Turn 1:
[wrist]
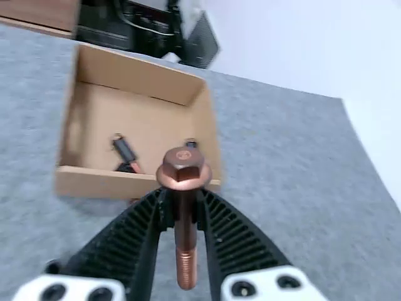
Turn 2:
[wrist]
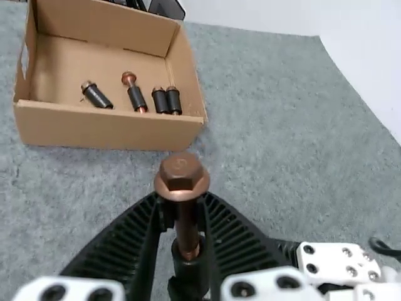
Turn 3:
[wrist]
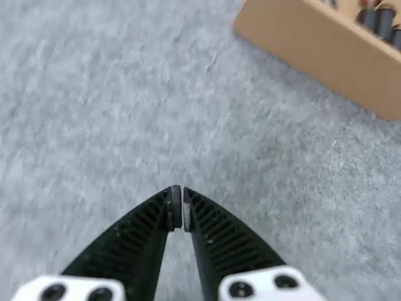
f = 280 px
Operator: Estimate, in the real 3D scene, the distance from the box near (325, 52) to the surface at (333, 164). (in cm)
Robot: Around 9.1 cm
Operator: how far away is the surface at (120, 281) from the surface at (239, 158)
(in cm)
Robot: Around 15.2 cm
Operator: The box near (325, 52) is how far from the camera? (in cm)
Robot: Around 20.7 cm
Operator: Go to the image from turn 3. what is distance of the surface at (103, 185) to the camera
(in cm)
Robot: Around 19.2 cm
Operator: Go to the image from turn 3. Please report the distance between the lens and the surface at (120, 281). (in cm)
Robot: Around 8.0 cm
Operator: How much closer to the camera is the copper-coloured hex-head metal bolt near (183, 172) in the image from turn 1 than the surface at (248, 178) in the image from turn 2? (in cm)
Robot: 26.6 cm
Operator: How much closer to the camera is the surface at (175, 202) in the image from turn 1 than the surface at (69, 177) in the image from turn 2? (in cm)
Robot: 18.4 cm
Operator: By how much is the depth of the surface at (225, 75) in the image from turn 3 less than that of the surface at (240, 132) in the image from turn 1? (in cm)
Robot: 30.5 cm
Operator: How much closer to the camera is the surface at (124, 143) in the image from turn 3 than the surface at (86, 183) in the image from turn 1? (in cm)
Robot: 12.1 cm
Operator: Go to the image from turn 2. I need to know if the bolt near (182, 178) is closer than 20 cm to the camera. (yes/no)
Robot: Yes
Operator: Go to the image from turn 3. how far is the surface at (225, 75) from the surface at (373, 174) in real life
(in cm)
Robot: Around 15.2 cm
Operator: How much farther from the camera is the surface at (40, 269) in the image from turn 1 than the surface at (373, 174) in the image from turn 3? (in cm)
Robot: 4.1 cm
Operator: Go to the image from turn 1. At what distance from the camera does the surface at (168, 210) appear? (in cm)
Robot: Around 12.1 cm
